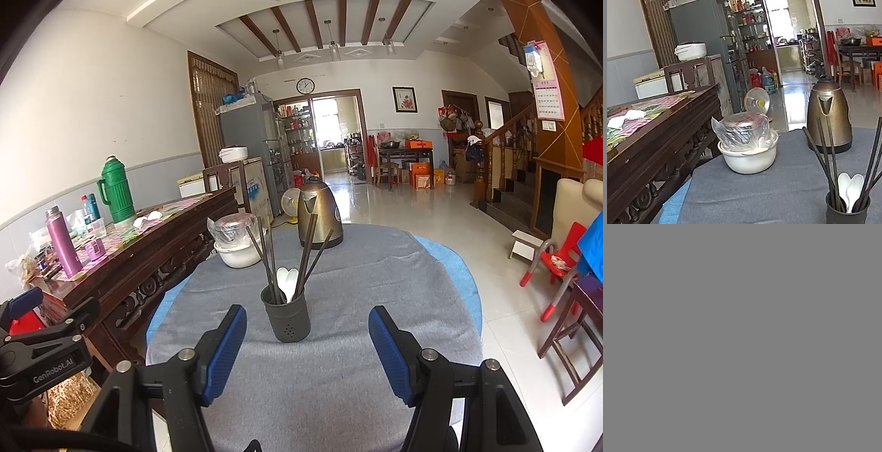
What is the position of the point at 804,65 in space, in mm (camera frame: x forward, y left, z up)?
(5106, -1271, 1015)

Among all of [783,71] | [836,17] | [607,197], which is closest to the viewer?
[607,197]

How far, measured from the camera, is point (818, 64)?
495.1 cm

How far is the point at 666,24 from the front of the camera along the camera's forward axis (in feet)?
9.805

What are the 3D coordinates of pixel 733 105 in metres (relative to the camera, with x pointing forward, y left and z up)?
(3.116, 0.137, 0.079)

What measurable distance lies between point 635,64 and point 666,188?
74.28 inches

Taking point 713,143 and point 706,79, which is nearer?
point 713,143

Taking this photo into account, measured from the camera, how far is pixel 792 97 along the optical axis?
3.922 metres

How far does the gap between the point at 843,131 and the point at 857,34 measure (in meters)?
4.259

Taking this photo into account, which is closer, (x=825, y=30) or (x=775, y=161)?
(x=775, y=161)

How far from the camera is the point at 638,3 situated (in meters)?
2.388

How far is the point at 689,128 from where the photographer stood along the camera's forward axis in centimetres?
85.3

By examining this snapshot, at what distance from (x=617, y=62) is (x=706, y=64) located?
32.69 inches

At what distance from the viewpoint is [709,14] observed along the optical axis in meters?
2.970

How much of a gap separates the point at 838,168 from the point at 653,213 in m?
0.528

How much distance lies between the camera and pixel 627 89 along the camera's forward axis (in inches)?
80.34

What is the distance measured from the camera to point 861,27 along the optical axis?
4.231 metres

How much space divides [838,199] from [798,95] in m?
3.715

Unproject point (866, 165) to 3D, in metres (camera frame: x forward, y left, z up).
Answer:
(0.643, -0.360, -0.134)

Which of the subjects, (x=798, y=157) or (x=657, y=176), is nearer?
(x=657, y=176)

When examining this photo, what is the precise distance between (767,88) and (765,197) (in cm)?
401.1

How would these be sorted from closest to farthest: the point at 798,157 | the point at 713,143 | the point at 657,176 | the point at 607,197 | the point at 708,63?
the point at 607,197 < the point at 657,176 < the point at 798,157 < the point at 713,143 < the point at 708,63

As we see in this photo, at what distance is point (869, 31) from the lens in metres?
4.129
